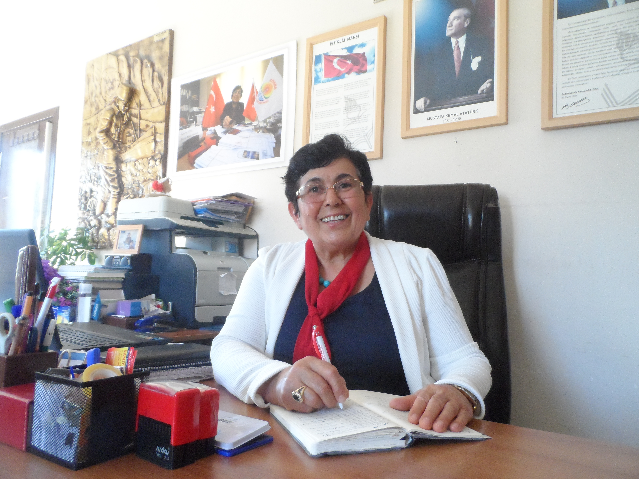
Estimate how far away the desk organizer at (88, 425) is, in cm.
62.2
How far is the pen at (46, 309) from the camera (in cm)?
66.6
